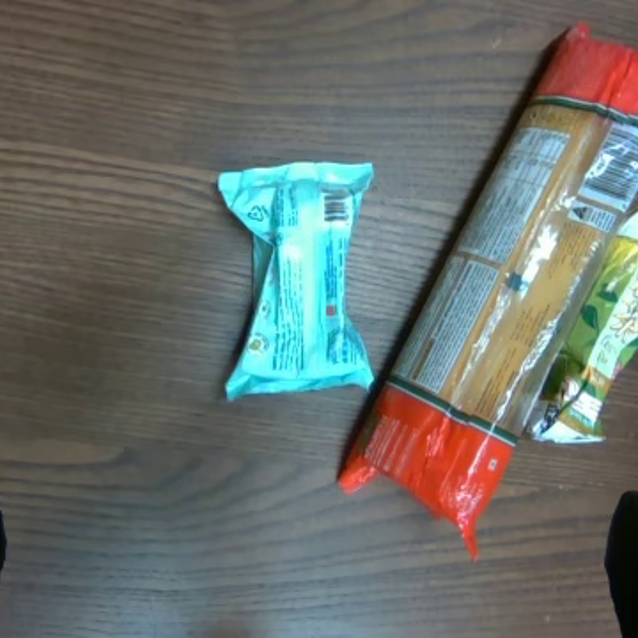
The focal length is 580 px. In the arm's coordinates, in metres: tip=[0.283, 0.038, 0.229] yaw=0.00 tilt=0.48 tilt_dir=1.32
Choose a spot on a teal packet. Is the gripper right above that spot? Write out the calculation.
Teal packet: at (296, 201)
Going straight down, the gripper lands at: (242, 385)
Gap right in the picture ≈ 0.027 m
Gap up in the picture ≈ 0.097 m
Picture right, in the arm's axes = (cos(yaw), sin(yaw)) = (cos(0.00), sin(0.00)) = (1.000, 0.000)
Picture up, in the arm's axes = (-sin(yaw), cos(yaw)) = (0.000, 1.000)
Move = gap right · picture right + gap up · picture up = 0.027 · (1.000, 0.000) + 0.097 · (0.000, 1.000) = (0.027, 0.097) m
Target = tip + move = (0.283, 0.038) + (0.027, 0.097) = (0.310, 0.135) m
Distance to move = √(0.027² + 0.097²) = 0.101 m
Lined up (within 0.02 m)? 0.101 ≥ 0.02, so no
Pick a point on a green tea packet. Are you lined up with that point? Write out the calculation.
Green tea packet: at (635, 291)
Going straight down, the gripper lands at: (242, 385)
Gap right in the picture ≈ 0.211 m
Gap up in the picture ≈ 0.052 m
Picture right, in the arm's axes = (cos(yaw), sin(yaw)) = (cos(0.00), sin(0.00)) = (1.000, 0.000)
Picture up, in the arm's axes = (-sin(yaw), cos(yaw)) = (0.000, 1.000)
Move = gap right · picture right + gap up · picture up = 0.211 · (1.000, 0.000) + 0.052 · (0.000, 1.000) = (0.211, 0.052) m
Target = tip + move = (0.283, 0.038) + (0.211, 0.052) = (0.494, 0.090) m
Distance to move = √(0.211² + 0.052²) = 0.217 m
Lined up (within 0.02 m)? 0.217 ≥ 0.02, so no
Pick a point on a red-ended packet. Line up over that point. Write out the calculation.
Red-ended packet: at (458, 396)
Going straight down, the gripper lands at: (242, 385)
Gap right in the picture ≈ 0.111 m
Gap up in the picture ≈ -0.004 m
Picture right, in the arm's axes = (cos(yaw), sin(yaw)) = (cos(0.00), sin(0.00)) = (1.000, 0.000)
Picture up, in the arm's axes = (-sin(yaw), cos(yaw)) = (0.000, 1.000)
Move = gap right · picture right + gap up · picture up = 0.111 · (1.000, 0.000) + (-0.004) · (0.000, 1.000) = (0.111, -0.004) m
Target = tip + move = (0.283, 0.038) + (0.111, -0.004) = (0.394, 0.034) m
Distance to move = √(0.111² + (-0.004)²) = 0.111 m
Lined up before moving (within 0.02 m)? 0.111 ≥ 0.02, so no
